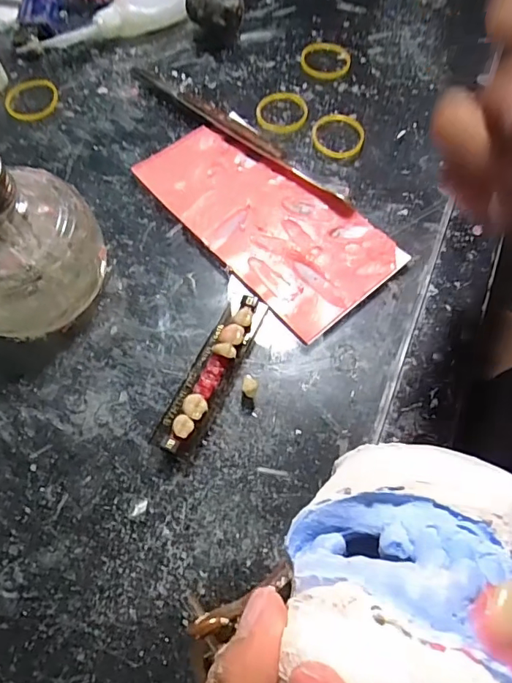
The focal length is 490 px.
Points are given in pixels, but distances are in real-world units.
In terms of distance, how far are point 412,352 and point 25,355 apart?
0.187 meters

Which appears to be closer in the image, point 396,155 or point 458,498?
point 458,498

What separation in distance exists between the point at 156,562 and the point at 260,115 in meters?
0.254

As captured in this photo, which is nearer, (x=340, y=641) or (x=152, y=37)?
(x=340, y=641)

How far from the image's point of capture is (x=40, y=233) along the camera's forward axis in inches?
8.27

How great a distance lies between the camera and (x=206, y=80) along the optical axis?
321mm

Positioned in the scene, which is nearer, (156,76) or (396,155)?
(396,155)

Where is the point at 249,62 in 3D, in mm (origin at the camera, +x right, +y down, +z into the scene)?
(-4, -185, 327)

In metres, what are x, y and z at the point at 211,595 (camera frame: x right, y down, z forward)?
(-0.018, 0.101, 0.195)

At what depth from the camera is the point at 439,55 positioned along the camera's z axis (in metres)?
0.331

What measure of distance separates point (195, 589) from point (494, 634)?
12.6 cm

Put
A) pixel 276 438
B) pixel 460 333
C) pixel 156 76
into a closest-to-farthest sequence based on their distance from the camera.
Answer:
pixel 276 438 → pixel 460 333 → pixel 156 76

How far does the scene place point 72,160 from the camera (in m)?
0.292

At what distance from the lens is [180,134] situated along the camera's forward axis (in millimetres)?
299

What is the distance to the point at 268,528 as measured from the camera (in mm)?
206

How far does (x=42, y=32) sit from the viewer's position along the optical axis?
1.069ft

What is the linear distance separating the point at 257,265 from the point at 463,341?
0.359ft

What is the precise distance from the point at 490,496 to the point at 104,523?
0.152 meters

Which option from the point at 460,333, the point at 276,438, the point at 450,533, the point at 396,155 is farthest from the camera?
the point at 396,155

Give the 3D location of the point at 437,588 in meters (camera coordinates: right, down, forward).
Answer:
(0.039, 0.054, 0.107)

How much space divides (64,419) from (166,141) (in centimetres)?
17.6

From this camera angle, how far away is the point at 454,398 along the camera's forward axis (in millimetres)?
230

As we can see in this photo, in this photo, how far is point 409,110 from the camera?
30.8cm
